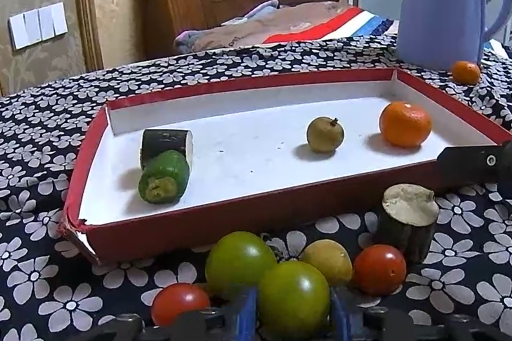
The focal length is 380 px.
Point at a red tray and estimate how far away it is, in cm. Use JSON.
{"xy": [156, 233], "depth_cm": 18.3}
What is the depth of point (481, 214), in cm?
24.1
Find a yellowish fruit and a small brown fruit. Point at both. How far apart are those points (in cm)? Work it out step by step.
Yellowish fruit: at (328, 260), depth ≈ 17.7 cm
Small brown fruit: at (325, 136), depth ≈ 28.5 cm
Gap across the image ≈ 7.9 cm
Depth gap = 28.5 − 17.7 = 10.8 cm
Total distance = √(gap across the image² + depth gap²) = √(7.9² + 10.8²) = 13.4 cm
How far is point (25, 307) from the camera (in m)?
0.165
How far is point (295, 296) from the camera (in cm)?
14.3
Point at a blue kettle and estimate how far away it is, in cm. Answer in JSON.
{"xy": [445, 1], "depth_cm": 50.8}
